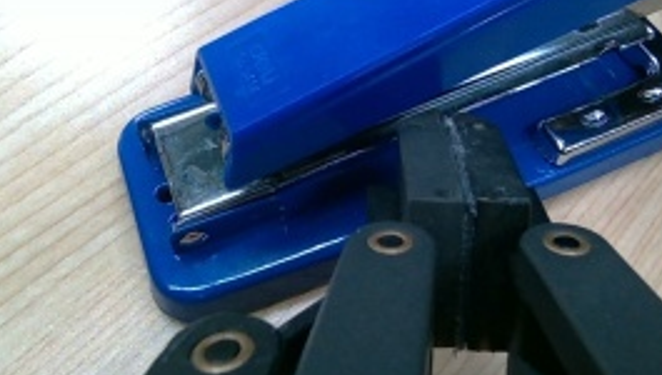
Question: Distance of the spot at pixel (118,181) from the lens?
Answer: 12.8cm.

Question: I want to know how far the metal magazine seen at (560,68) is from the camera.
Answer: 11.9cm.

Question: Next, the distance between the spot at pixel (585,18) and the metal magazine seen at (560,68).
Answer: 2.6cm.

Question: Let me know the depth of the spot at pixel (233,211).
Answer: 10.4cm.

